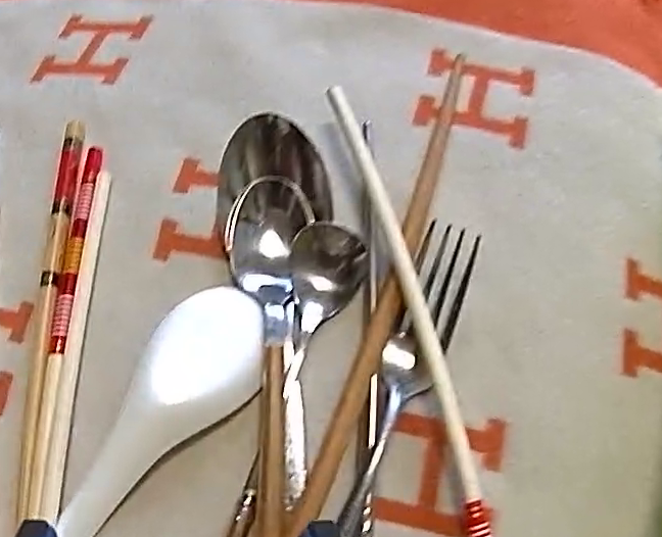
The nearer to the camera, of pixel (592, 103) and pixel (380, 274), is pixel (380, 274).
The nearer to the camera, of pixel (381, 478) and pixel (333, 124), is pixel (381, 478).
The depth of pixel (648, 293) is 0.21 m.
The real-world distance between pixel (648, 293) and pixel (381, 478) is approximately 0.12 m.
